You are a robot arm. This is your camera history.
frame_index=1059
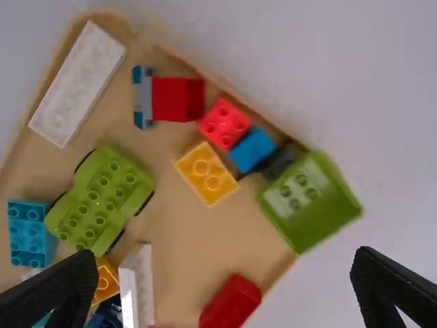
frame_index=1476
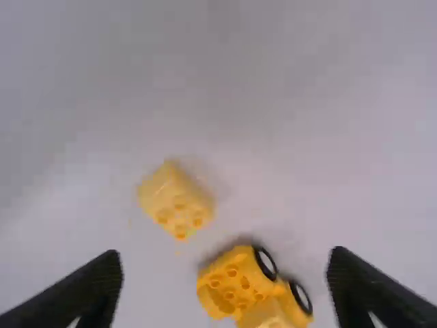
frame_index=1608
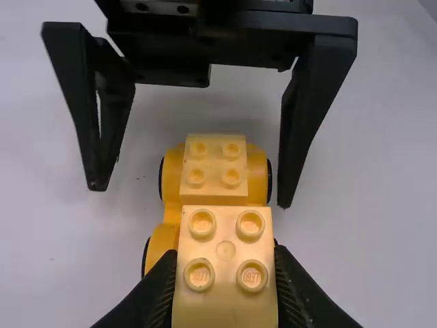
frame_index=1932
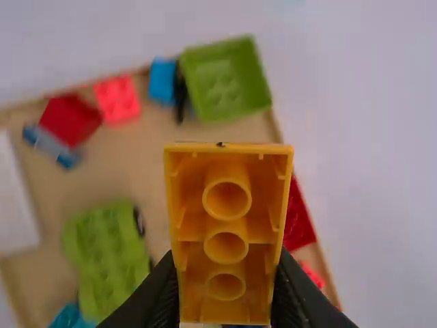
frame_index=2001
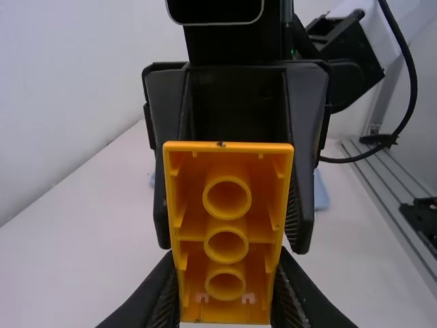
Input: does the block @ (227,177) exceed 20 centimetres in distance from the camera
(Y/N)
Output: N
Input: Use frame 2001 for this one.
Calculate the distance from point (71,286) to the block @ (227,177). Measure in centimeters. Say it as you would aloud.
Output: Thirty-seven centimetres
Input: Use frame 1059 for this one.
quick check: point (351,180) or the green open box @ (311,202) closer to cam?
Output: The green open box @ (311,202)
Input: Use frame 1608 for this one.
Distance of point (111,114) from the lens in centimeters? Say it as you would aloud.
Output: Sixteen centimetres
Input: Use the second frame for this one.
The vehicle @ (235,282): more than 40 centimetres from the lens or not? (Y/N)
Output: N
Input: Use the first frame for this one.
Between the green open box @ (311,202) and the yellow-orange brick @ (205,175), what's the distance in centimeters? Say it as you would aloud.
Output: Nine centimetres
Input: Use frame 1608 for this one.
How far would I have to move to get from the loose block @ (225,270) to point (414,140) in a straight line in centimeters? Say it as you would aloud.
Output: Nineteen centimetres
